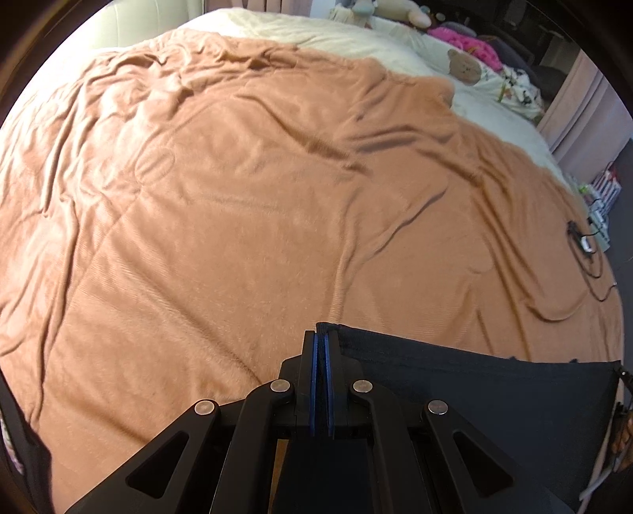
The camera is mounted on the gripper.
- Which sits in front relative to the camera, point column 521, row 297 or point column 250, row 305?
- Point column 250, row 305
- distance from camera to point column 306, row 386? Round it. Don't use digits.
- Three inches
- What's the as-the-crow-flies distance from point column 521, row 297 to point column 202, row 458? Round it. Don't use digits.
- Thirteen inches
